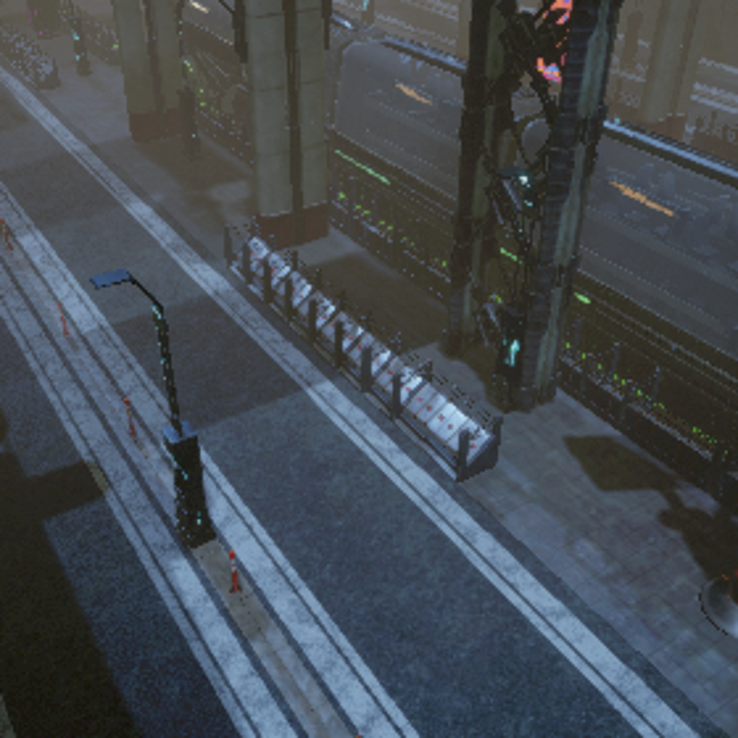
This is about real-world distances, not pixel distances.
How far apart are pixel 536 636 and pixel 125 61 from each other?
2537 cm

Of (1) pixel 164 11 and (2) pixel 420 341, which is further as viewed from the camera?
(1) pixel 164 11

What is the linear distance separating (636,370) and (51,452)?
13.1m

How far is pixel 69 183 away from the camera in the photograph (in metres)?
29.1

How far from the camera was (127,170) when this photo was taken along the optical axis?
98.9 feet

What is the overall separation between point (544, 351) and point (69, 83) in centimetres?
2950

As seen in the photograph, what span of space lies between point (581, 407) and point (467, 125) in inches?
263

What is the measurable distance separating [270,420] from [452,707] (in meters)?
7.81

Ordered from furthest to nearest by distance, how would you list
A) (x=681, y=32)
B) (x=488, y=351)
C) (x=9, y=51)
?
(x=9, y=51) > (x=681, y=32) > (x=488, y=351)

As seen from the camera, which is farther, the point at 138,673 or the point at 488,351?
the point at 488,351

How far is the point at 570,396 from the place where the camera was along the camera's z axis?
19.4 metres

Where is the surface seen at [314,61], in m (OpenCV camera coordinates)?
(-1.46, -8.19, 22.73)

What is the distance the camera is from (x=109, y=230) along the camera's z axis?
26144 millimetres

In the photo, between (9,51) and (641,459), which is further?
(9,51)

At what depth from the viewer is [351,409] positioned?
18.9 metres

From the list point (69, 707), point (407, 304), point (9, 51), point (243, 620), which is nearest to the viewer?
point (69, 707)

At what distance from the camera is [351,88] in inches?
1063

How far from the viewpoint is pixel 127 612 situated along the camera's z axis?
14.2 m

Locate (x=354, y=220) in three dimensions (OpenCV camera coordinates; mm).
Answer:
(-449, -4439, 25387)

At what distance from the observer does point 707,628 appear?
14.1 meters

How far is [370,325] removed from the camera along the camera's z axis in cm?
2003

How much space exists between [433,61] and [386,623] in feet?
53.3

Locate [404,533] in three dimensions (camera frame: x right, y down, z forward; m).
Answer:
(0.66, 3.11, 15.79)
